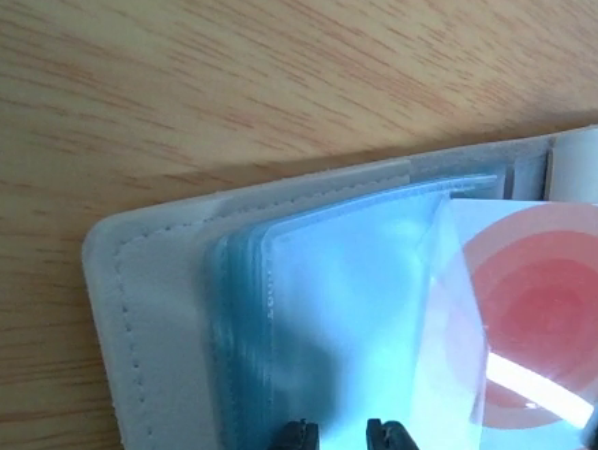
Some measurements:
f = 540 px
<question>When you look at this photo, can you tell me which of the two, the card holder located at (154, 349) or the spot at (560, 378), is positioned farther away from the camera that took it?</question>
<answer>The spot at (560, 378)</answer>
<question>When you look at this photo, can you tell me which of the two, the spot at (578, 257) or the spot at (94, 369), is positioned farther away from the camera that took it?</question>
<answer>The spot at (578, 257)</answer>
<question>When you look at this photo, can you tell me which of the two, the spot at (449, 25) or the spot at (213, 80), is positioned farther away from the camera that took it?</question>
<answer>The spot at (449, 25)</answer>
<question>How far away from the viewer does the spot at (448, 246) sit?</question>
<answer>10.2 cm</answer>
<question>Tell me how far into the scene the spot at (438, 51) sits, measured from the camera.</question>
<answer>9.9 cm</answer>
